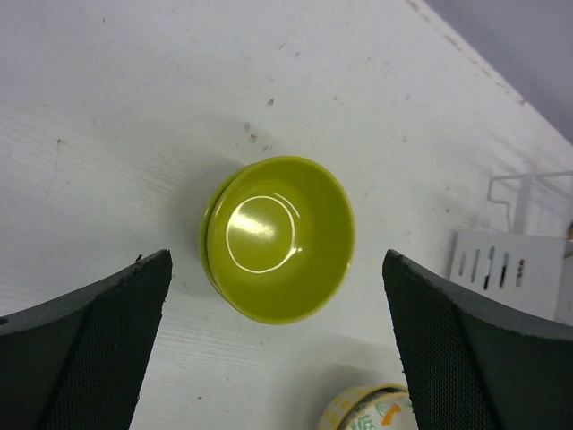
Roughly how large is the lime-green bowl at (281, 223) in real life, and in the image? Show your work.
Physical span: about 11.3 cm
Edge pixels: (280, 157), (280, 322)
Apparent span = 322 - 157 = 165 px
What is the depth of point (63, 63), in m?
0.238
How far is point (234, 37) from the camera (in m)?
0.294
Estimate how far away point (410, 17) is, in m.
0.388
